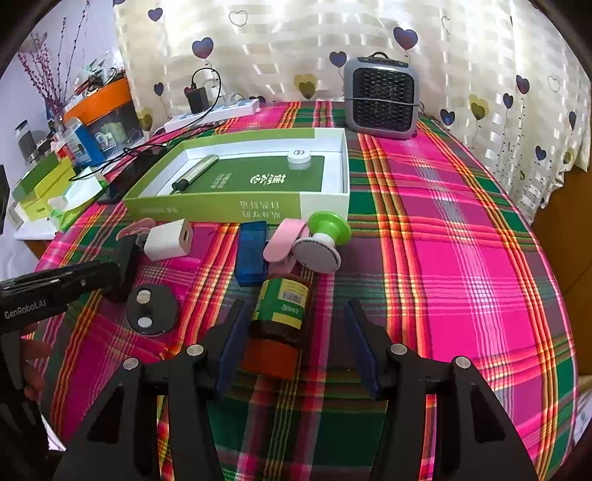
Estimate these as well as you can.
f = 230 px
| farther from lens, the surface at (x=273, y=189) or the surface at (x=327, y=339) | The surface at (x=273, y=189) |
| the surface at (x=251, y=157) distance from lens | 286 mm |
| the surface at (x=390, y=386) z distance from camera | 61 mm |
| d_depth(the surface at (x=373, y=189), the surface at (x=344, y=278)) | 64 mm |
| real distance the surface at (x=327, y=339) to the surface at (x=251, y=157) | 249 mm |
